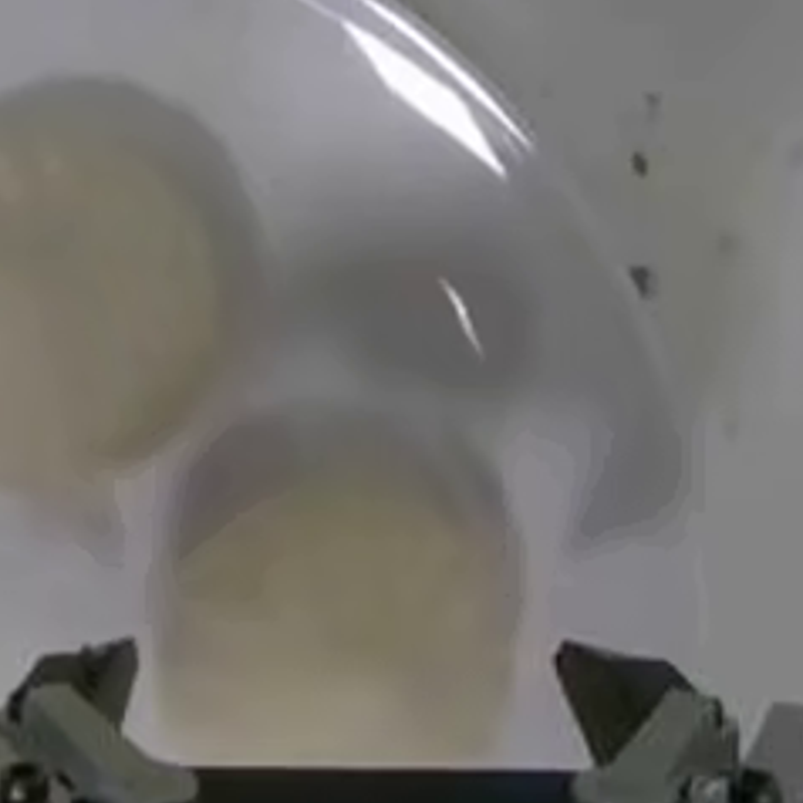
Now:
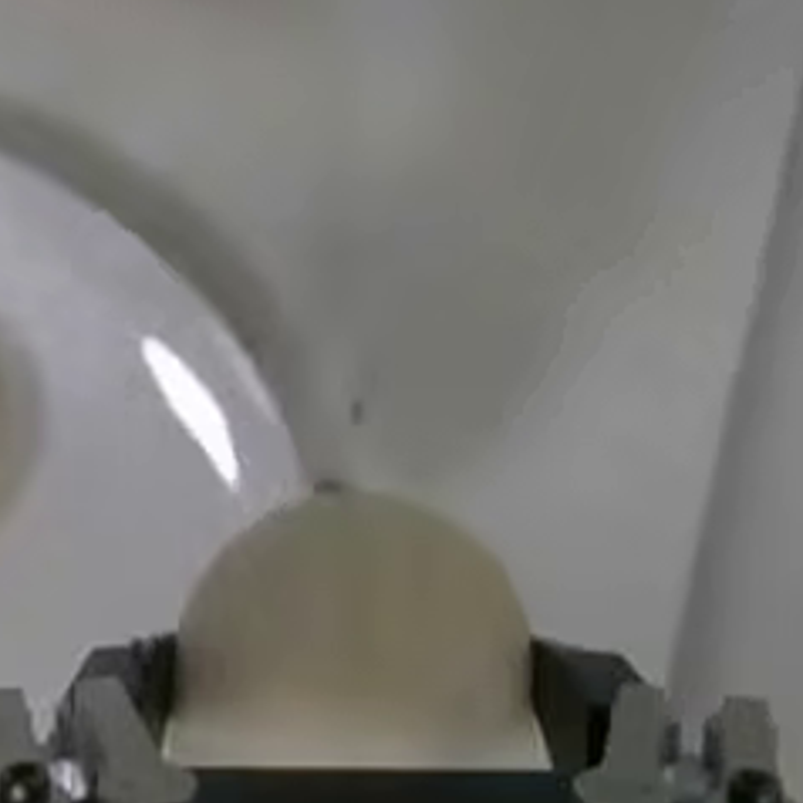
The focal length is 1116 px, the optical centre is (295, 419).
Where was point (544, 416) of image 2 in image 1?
out of view
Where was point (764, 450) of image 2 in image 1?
out of view
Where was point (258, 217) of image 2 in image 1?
out of view
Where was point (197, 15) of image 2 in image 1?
out of view
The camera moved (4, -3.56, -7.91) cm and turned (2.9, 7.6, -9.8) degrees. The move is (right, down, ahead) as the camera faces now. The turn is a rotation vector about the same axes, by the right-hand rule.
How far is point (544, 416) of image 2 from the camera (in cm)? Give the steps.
In image 1: out of view, so can't triangulate
Depth ≈ 40.6 cm
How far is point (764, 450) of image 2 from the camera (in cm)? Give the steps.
In image 1: out of view, so can't triangulate
Depth ≈ 43.7 cm
